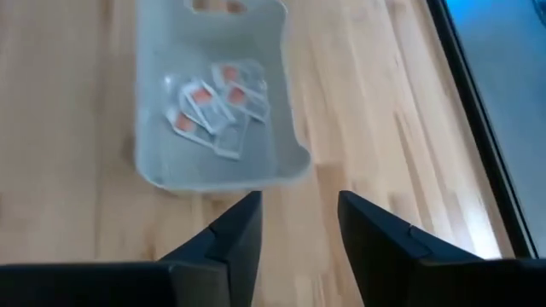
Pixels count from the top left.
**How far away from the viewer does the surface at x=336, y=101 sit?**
That's 0.367 meters.

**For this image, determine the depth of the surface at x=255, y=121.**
The surface at x=255, y=121 sits about 0.318 meters away.

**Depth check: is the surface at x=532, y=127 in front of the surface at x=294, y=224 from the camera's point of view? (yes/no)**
No

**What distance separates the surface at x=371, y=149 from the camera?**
0.360 meters or so.

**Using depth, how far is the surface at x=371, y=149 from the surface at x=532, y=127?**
2.217 meters or so.

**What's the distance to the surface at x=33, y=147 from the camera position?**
It's roughly 0.249 meters from the lens.

